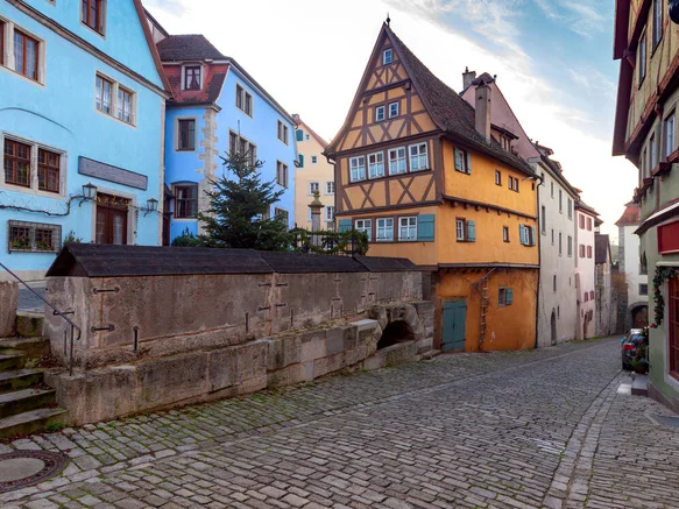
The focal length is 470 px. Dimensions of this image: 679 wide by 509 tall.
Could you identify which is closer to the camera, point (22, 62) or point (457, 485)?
point (457, 485)

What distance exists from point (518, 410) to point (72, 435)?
6641 mm

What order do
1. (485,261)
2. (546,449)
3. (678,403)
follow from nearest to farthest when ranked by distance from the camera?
(546,449) < (678,403) < (485,261)

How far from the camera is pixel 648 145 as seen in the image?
11214 millimetres

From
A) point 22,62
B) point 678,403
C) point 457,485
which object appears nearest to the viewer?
point 457,485

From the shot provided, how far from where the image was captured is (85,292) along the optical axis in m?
5.48

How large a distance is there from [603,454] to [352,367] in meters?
5.35

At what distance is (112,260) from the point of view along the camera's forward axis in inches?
232

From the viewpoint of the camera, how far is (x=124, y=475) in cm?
420

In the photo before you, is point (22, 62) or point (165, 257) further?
point (22, 62)

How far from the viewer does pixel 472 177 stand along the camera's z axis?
18801mm

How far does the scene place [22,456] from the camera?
4.32 m

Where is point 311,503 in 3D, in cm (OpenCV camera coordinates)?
(-23, 206, 392)

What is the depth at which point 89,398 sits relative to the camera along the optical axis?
5197 mm

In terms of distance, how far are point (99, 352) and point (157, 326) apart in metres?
0.86

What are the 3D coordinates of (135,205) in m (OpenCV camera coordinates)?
(-7.78, -1.87, 18.05)

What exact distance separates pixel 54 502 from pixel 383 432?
370 cm

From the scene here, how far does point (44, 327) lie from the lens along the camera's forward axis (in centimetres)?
595

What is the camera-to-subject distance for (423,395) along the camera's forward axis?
889cm

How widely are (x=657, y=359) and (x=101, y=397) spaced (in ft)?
33.7

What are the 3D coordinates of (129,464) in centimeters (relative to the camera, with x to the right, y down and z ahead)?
(-197, 197, 445)

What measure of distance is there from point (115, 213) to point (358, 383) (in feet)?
41.0
